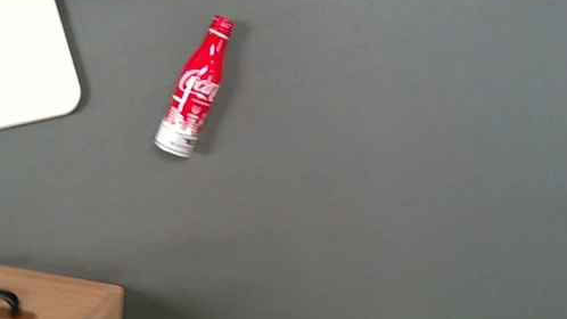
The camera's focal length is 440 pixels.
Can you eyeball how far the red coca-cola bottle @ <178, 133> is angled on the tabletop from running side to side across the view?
64 deg.
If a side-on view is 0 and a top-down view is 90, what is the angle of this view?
80 deg.
